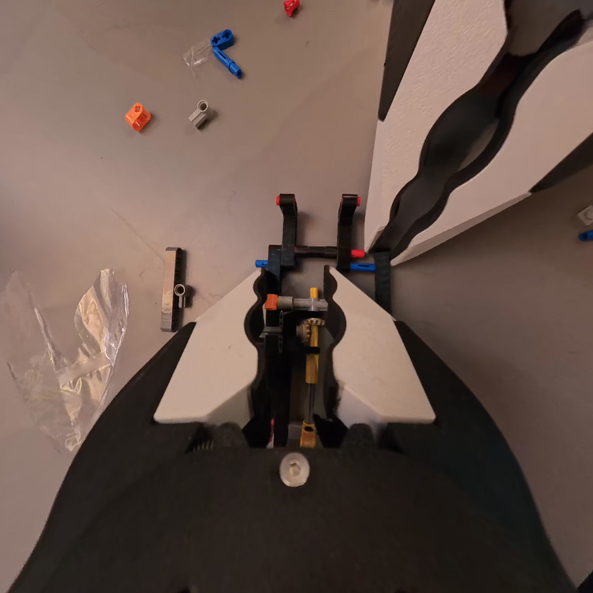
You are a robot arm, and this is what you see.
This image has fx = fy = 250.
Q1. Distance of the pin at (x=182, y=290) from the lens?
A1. 163 mm

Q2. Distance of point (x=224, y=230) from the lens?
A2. 164 mm

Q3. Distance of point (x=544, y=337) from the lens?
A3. 137 mm

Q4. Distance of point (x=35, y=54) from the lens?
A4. 185 mm

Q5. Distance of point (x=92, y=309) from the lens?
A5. 174 mm

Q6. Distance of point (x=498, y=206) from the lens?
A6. 101 mm

